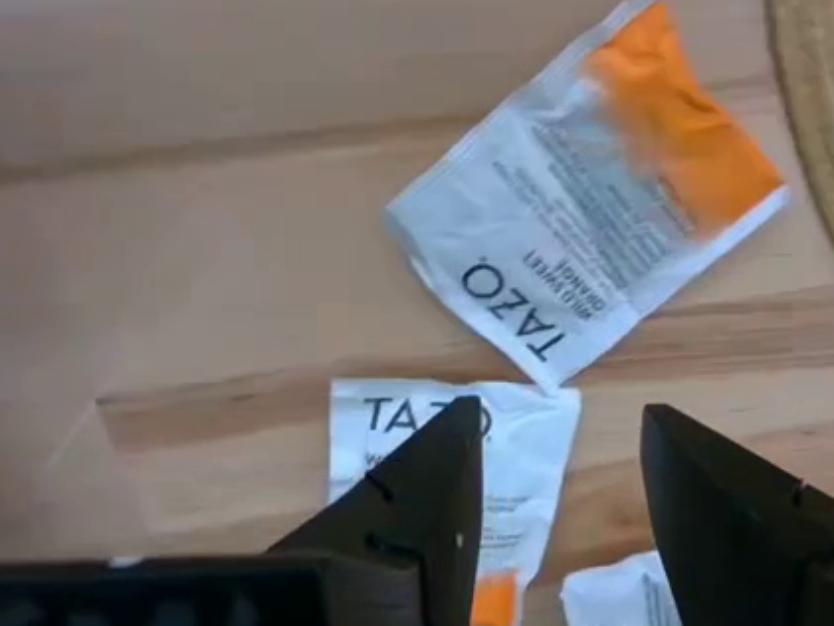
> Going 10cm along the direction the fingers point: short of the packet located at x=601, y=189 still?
No
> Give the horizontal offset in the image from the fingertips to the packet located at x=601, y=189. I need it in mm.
Something like 11mm right.
